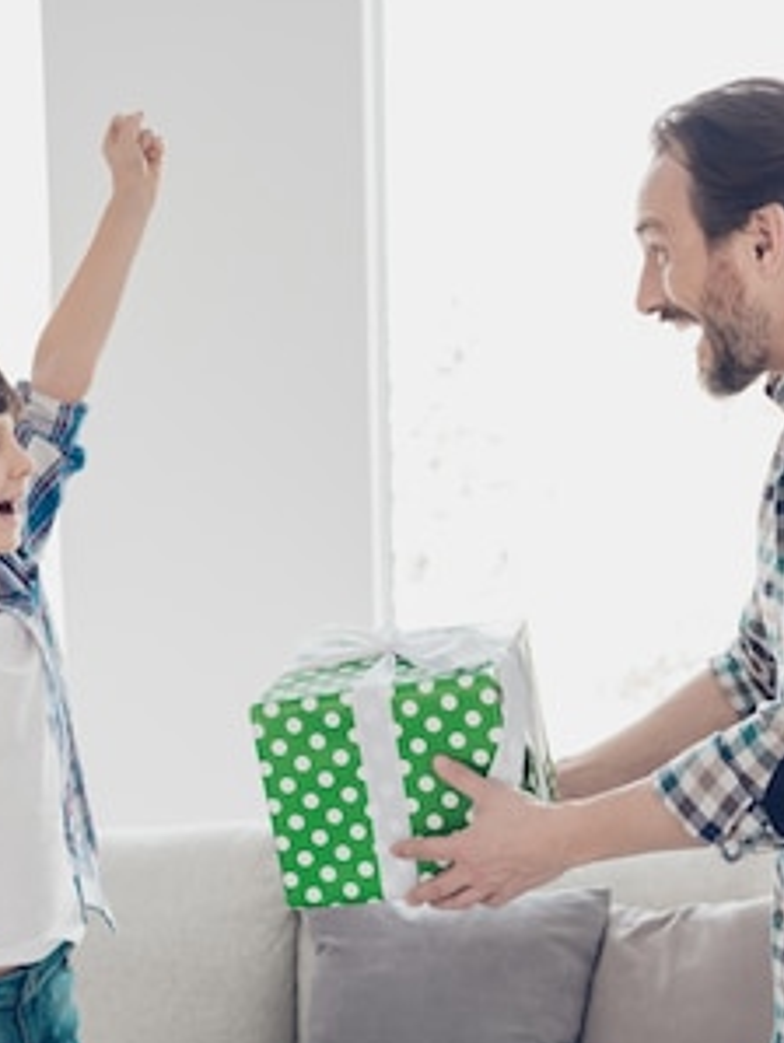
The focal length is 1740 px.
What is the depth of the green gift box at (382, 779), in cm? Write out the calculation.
Endpoints: (258, 766), (552, 766)
Physical size ≈ 26.4 cm
Size in the image = 552 - 258 = 294 px
Depth = focal length × physical size / size in the image = 1740 × 26.4 / 294 = 156.2 cm
